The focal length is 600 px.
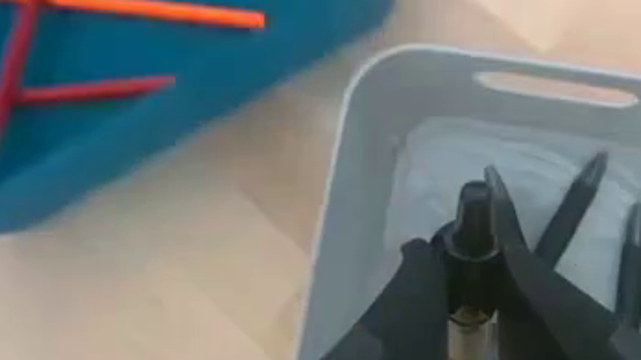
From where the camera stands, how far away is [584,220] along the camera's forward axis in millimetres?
254

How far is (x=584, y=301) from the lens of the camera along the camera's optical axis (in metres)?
0.08

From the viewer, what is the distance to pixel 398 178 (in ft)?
0.92

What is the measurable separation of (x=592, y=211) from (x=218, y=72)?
171 millimetres

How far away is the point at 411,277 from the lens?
0.294ft

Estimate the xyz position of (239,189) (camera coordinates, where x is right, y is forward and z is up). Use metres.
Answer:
(-0.038, 0.300, -0.004)

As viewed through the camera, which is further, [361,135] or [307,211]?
[307,211]

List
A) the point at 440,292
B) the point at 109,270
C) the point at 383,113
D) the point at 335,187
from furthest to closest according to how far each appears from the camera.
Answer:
the point at 109,270, the point at 383,113, the point at 335,187, the point at 440,292

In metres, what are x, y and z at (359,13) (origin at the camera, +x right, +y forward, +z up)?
(0.017, 0.261, 0.072)

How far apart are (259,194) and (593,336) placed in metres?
0.24

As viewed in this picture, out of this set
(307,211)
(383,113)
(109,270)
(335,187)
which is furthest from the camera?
(109,270)

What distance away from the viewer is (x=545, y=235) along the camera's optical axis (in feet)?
0.84

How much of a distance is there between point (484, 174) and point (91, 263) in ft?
0.65

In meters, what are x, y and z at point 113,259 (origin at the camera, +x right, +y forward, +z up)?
(-0.100, 0.315, -0.039)

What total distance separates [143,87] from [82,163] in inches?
2.33

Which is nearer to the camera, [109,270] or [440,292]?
[440,292]

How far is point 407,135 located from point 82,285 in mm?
178

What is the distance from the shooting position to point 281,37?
0.25 meters

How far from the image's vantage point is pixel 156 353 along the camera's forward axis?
0.30m

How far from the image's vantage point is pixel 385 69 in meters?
0.21

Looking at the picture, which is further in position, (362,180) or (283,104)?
(283,104)

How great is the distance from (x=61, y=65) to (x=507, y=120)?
0.758ft

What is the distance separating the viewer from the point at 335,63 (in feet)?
0.96
